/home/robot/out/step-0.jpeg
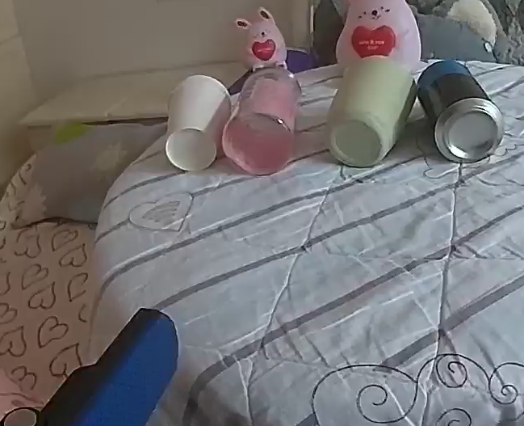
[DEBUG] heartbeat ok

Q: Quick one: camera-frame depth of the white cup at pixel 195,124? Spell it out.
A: forty-nine centimetres
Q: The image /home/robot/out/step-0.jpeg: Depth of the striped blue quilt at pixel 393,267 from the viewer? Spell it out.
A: thirty-three centimetres
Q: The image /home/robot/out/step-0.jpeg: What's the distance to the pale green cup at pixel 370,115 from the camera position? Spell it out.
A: forty-three centimetres
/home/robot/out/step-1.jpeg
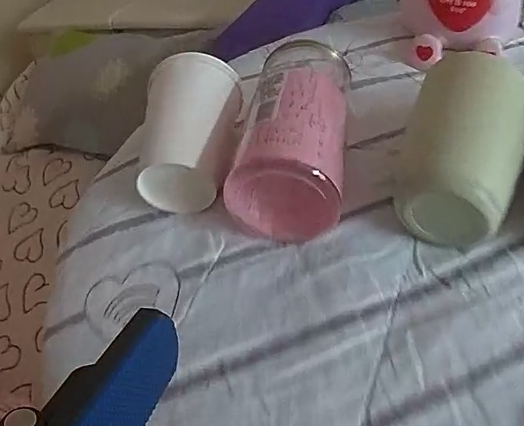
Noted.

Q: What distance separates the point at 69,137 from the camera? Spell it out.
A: one hundred eighteen centimetres
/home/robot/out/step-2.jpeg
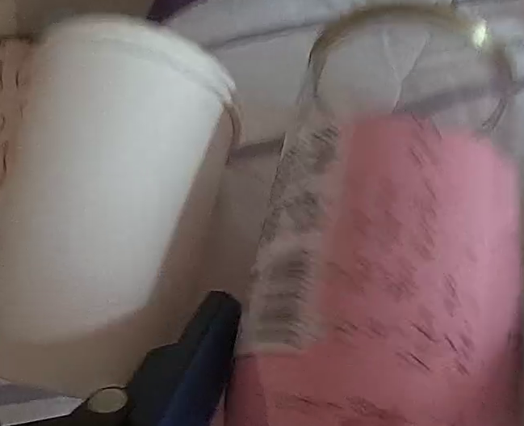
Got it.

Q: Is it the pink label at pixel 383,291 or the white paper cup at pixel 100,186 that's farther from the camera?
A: the white paper cup
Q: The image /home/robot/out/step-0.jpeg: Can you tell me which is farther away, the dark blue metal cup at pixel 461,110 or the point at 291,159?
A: the point at 291,159
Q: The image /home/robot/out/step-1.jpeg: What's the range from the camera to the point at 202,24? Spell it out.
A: one hundred eighteen centimetres
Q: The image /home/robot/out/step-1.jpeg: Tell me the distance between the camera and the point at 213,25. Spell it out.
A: one hundred sixteen centimetres
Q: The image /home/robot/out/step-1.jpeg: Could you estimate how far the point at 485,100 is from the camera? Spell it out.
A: twenty-six centimetres
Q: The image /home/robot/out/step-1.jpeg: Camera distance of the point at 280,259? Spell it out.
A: twenty-nine centimetres
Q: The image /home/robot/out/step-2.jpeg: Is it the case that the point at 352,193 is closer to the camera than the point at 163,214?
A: yes
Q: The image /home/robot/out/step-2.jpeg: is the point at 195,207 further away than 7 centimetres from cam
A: yes
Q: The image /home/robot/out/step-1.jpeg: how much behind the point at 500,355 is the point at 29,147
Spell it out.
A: one hundred four centimetres
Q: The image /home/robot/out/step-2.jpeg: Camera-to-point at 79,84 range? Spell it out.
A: twelve centimetres
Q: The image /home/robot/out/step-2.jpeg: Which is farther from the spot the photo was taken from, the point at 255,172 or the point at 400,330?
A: the point at 255,172
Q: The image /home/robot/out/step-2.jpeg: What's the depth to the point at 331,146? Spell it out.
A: eleven centimetres
